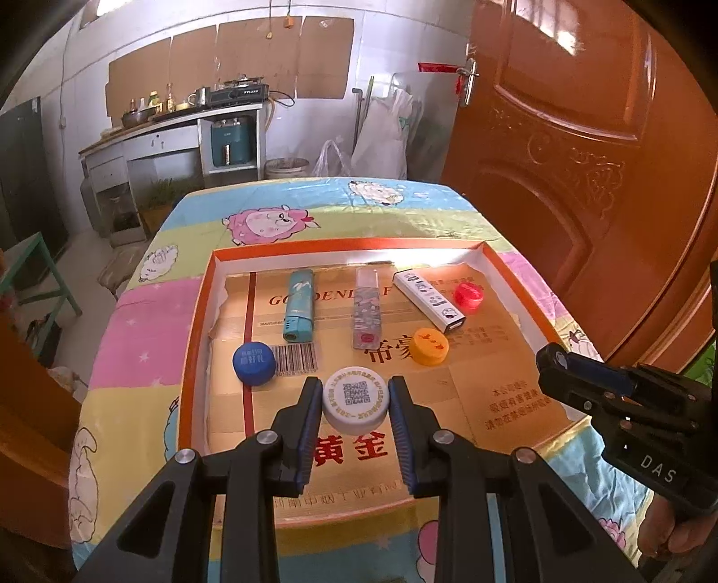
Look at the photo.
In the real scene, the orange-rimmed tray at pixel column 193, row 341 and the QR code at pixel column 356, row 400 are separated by 0.128m, point to point.
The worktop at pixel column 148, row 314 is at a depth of 0.210m.
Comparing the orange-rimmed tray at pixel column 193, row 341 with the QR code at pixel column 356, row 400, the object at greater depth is the orange-rimmed tray.
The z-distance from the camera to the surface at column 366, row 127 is 1.227m.
